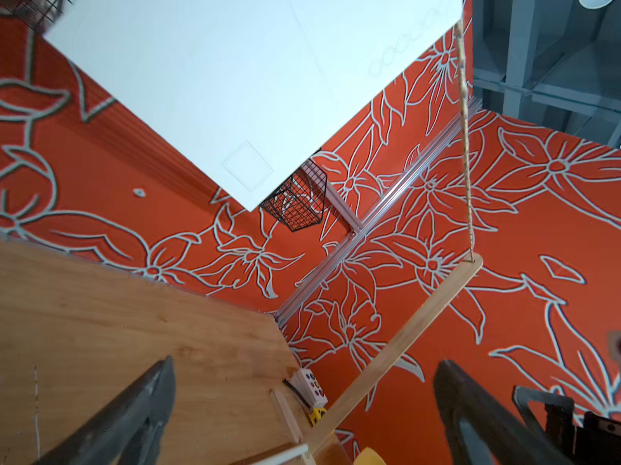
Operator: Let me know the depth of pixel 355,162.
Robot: 711 mm.
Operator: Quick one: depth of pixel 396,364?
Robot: 700 mm.
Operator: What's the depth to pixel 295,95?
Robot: 132 mm.
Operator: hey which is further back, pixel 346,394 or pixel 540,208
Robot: Pixel 540,208.
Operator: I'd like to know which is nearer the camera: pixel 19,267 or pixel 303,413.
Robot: Pixel 19,267.
